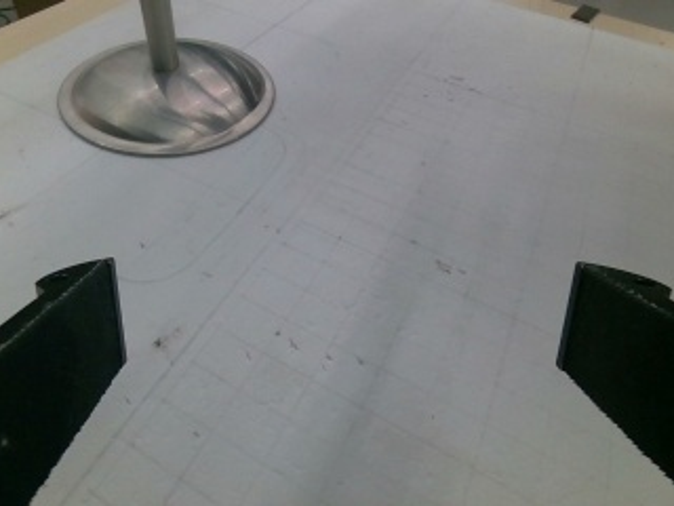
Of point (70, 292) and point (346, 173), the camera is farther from point (346, 173).
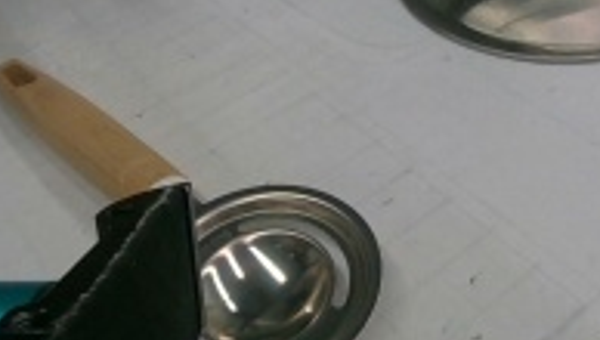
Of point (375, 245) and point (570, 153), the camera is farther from point (570, 153).
